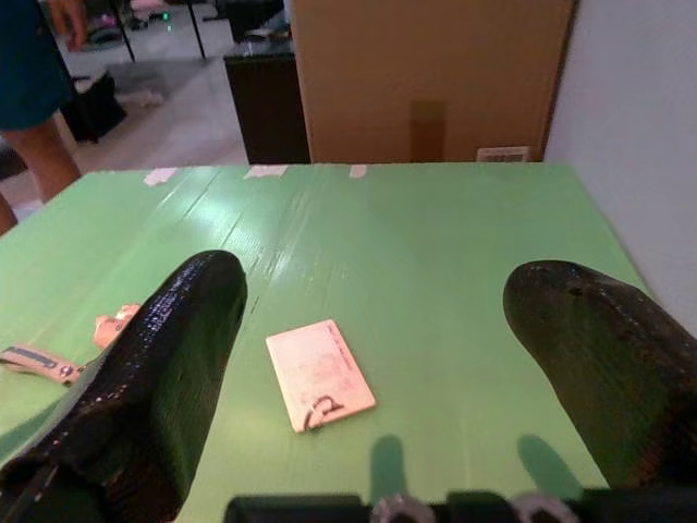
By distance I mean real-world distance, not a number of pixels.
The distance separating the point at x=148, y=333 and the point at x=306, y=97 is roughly 556 mm.
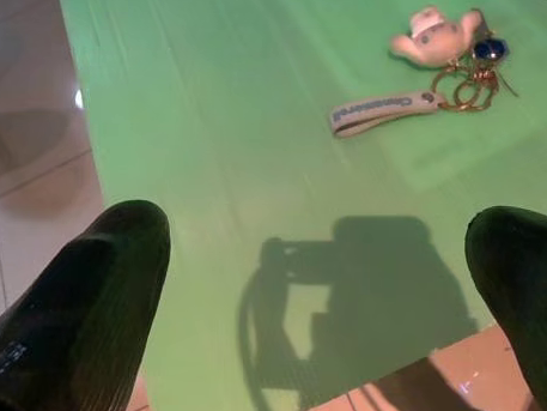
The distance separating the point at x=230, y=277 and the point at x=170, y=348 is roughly 49 mm.
